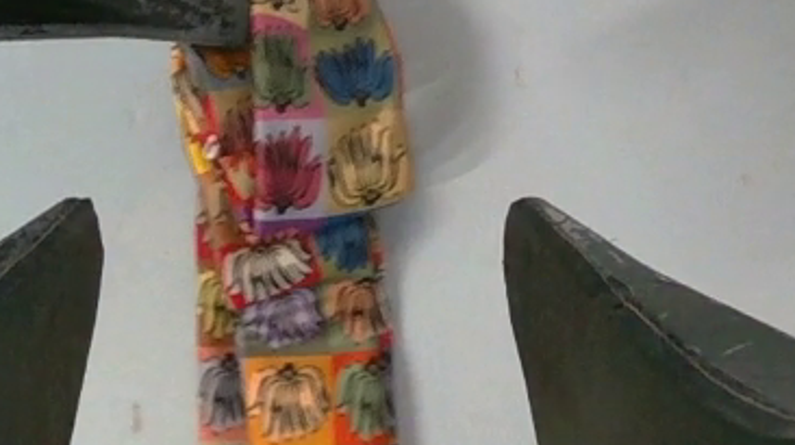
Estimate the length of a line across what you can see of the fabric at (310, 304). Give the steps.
Physical size: about 4.5 cm
Edge pixels: (196, 311), (383, 300)
Apparent size = sqrt((383 - 196)^2 + (311 - 300)^2) = 187 px
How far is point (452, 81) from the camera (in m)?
0.23
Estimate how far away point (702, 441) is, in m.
0.07
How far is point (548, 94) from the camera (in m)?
0.22
